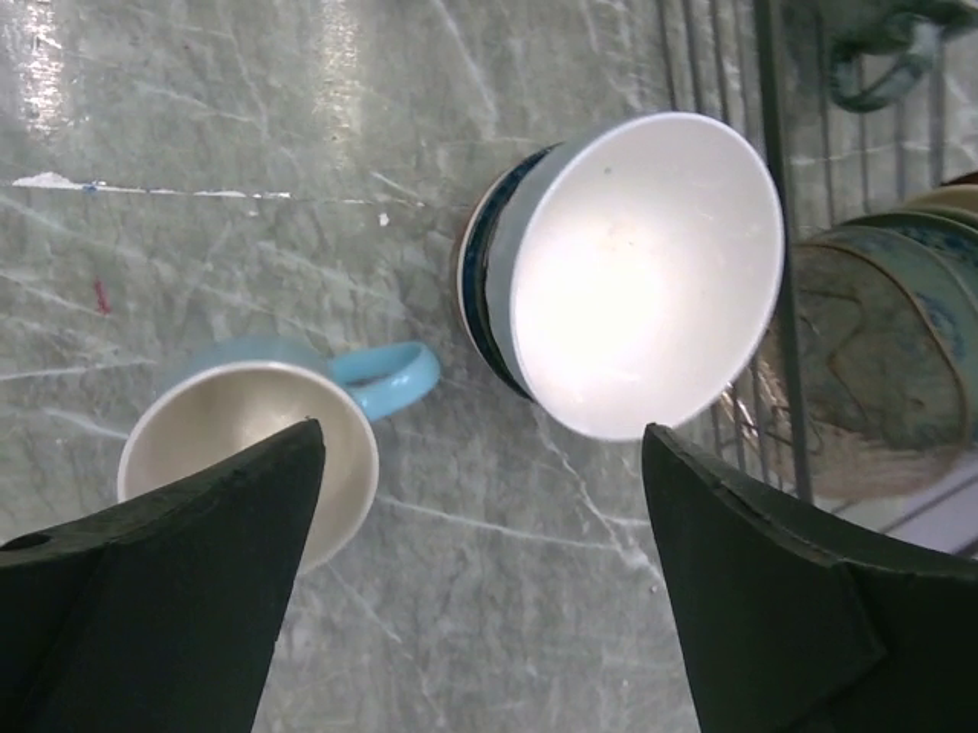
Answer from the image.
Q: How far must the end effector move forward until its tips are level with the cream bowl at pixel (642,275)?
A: ~11.0 centimeters
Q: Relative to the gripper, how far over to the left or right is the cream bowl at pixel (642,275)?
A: Right 6.4 centimeters
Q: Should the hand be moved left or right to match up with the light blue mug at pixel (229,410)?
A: Left
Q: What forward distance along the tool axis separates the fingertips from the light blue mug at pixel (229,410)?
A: ~8.2 centimeters
